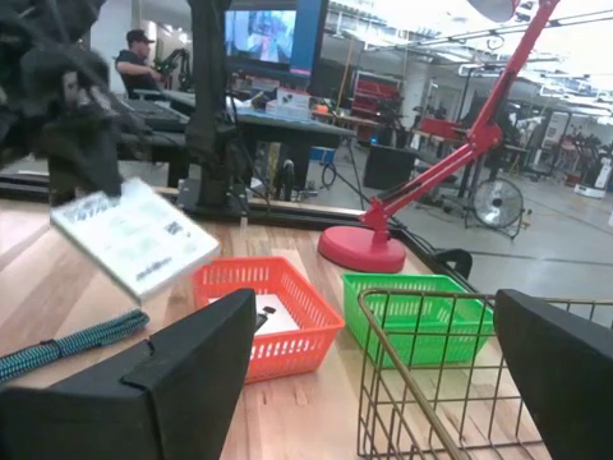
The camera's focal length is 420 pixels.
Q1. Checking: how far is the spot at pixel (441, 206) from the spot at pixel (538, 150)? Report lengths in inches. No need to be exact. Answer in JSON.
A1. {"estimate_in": 52}

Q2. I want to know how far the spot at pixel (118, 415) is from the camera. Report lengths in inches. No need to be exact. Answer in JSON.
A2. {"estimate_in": 2}

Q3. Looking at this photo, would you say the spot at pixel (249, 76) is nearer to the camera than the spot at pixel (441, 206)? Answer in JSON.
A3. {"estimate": true}

